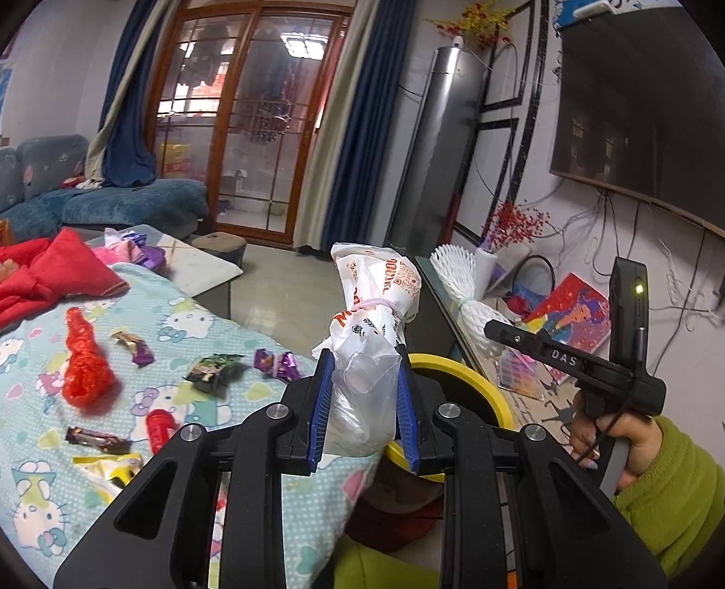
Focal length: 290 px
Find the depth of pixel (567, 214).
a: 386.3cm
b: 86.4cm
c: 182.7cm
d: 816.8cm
b
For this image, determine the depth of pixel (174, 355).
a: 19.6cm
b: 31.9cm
b
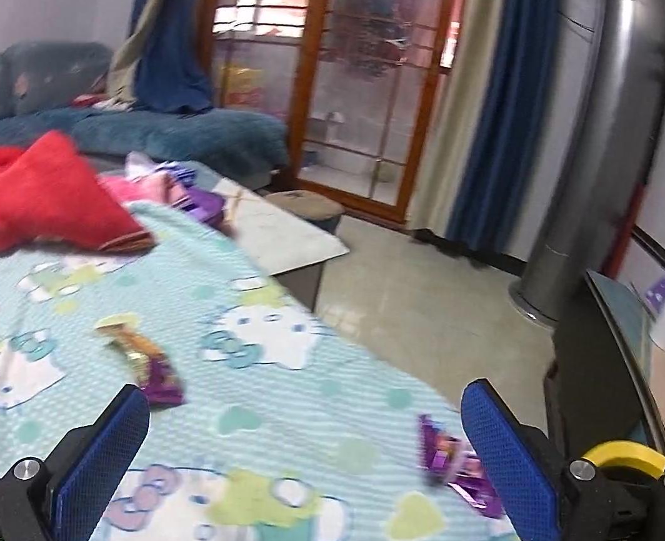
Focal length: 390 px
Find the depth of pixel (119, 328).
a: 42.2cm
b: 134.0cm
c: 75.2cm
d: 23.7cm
d
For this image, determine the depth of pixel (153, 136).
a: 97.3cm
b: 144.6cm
b
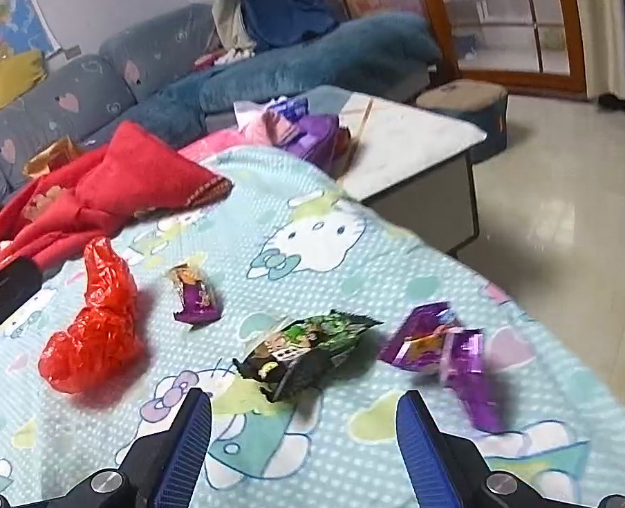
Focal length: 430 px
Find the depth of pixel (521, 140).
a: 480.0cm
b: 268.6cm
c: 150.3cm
c
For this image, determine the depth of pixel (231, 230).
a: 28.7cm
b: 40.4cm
b
